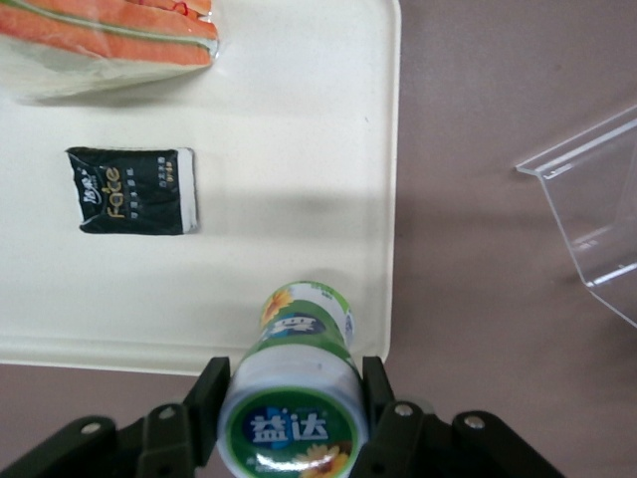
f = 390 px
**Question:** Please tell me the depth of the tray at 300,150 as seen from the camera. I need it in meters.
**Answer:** ~0.25 meters

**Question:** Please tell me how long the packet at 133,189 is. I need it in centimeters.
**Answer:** ~7 centimeters

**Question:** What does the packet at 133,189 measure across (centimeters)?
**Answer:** ~5 centimeters

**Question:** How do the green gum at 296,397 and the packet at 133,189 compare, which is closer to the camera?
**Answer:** the green gum

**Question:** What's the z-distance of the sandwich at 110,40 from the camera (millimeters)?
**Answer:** ~175 millimeters

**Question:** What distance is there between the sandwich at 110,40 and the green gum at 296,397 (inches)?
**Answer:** ~7 inches

